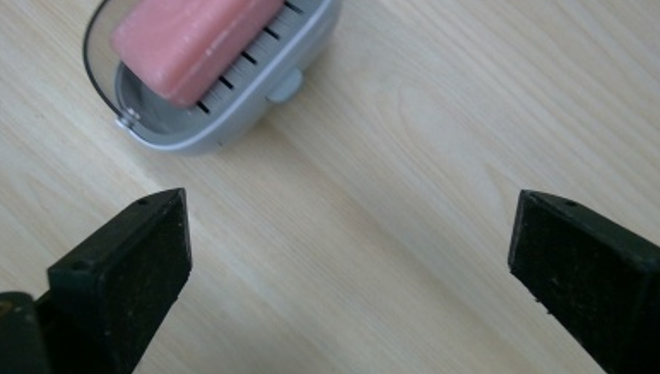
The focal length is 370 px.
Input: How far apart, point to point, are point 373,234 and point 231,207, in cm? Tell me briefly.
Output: Going straight from point 373,234 to point 231,207 covers 8.8 cm.
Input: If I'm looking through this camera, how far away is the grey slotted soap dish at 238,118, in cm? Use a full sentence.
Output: Measured from the camera, the grey slotted soap dish at 238,118 is 16.4 cm away.
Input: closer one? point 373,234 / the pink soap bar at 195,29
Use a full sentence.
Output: When point 373,234 and the pink soap bar at 195,29 are compared by distance to the camera, the closer is the pink soap bar at 195,29.
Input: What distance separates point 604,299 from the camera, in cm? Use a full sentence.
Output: From where the picture was taken, point 604,299 is about 7.1 cm away.
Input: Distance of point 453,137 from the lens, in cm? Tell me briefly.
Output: The camera depth at point 453,137 is 22.9 cm.
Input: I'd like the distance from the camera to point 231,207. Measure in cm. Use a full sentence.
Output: Relative to the camera, point 231,207 sits at a depth of 22.4 cm.
